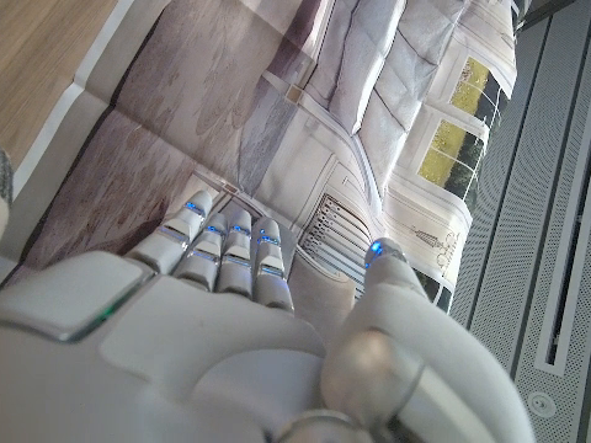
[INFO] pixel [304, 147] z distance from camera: 47.1 centimetres
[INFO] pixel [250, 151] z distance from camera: 44.4 centimetres
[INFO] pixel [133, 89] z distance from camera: 39.2 centimetres
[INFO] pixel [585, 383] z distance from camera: 95.8 centimetres
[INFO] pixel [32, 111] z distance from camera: 32.5 centimetres
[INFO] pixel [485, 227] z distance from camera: 139.4 centimetres
